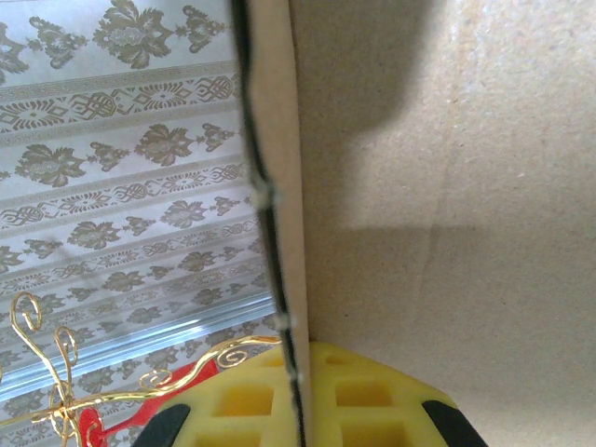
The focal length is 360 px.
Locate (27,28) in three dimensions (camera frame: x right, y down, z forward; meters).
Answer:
(-0.248, -0.176, 0.326)

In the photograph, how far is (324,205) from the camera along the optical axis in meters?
0.102

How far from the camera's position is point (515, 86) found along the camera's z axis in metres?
0.096

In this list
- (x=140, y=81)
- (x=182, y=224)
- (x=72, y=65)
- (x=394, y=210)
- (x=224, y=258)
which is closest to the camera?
(x=394, y=210)

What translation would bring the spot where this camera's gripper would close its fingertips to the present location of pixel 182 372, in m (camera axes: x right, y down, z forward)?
(-0.154, 0.156, 0.371)

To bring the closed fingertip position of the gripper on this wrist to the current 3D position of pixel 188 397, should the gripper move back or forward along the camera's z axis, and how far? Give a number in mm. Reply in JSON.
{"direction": "back", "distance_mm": 27}

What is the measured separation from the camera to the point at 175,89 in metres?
0.420

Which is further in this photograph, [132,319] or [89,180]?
[132,319]

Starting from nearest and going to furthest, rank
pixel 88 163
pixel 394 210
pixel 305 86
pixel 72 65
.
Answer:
pixel 305 86 → pixel 394 210 → pixel 72 65 → pixel 88 163

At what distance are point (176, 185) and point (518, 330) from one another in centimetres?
48.2

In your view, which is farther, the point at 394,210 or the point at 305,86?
the point at 394,210

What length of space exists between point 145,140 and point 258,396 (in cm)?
44.9

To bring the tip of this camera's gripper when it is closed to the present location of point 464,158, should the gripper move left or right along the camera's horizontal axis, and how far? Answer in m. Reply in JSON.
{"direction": "right", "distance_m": 0.046}

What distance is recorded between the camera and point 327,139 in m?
0.095

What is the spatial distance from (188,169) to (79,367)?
54.8cm

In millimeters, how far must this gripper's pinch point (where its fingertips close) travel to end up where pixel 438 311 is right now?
60

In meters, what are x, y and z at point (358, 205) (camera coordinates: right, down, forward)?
(0.016, -0.005, 0.105)

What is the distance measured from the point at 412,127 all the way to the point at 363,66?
21mm

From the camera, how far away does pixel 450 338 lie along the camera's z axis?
0.137m

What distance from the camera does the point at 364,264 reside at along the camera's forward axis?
0.372 feet

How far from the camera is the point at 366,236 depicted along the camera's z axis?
0.360 feet

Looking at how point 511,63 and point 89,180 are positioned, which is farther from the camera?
point 89,180

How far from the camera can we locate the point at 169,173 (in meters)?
0.511

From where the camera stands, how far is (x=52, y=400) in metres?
0.728

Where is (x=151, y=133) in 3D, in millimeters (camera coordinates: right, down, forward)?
(-187, -112, 452)

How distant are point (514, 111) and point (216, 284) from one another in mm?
740

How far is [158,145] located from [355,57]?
1.424 ft
